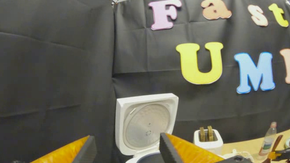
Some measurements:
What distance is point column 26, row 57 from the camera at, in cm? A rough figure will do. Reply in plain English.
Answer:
The camera is separated from point column 26, row 57 by 50 centimetres.
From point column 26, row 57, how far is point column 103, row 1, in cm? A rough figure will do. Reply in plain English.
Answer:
Going straight from point column 26, row 57 to point column 103, row 1 covers 106 centimetres.
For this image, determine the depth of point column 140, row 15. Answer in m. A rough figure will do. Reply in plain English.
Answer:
From the viewpoint of this photo, point column 140, row 15 is 1.20 metres away.
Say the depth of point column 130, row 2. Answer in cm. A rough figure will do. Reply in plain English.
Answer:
The z-distance from the camera to point column 130, row 2 is 126 centimetres.
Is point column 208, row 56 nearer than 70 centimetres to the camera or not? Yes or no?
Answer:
No
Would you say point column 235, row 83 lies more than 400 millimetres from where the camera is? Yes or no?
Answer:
Yes
